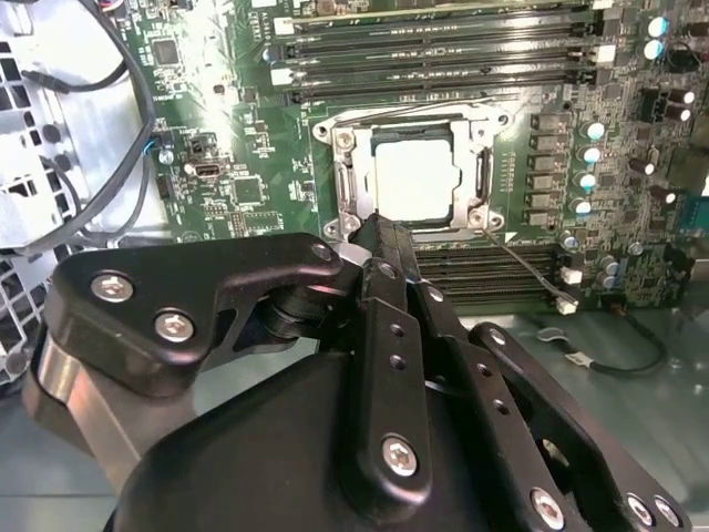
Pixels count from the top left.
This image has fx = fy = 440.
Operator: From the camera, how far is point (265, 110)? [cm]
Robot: The depth is 23.3 centimeters.
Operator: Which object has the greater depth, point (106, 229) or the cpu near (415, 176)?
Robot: It's point (106, 229).
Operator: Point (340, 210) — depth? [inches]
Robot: It's about 9.8 inches away.
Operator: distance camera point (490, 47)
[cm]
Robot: Roughly 21.2 centimeters.
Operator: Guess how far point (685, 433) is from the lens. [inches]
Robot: Estimated at 7.5 inches.
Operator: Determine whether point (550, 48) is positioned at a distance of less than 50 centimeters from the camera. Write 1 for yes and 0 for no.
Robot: 1
